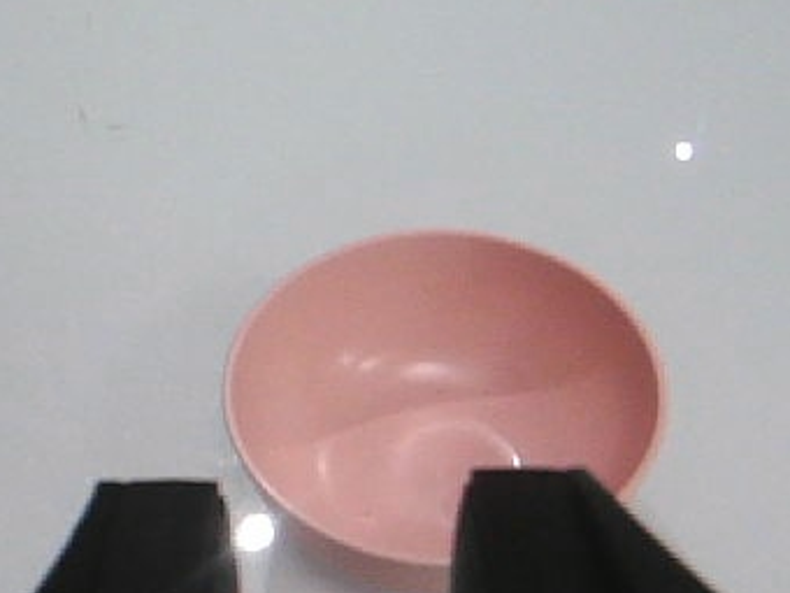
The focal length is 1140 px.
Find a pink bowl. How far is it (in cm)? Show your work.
Position in the image: (421, 359)
Edge pixels: (247, 466), (625, 310)
Size in the image = √((625 - 247)² + (466 - 310)²) = 409 px
Real size ≈ 13.2 cm
Depth = focal length × real size / size in the image = 1140 × 13.2 / 409 = 36.8 cm
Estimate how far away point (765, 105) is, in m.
0.545
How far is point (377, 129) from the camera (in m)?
0.548
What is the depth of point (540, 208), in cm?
49.7
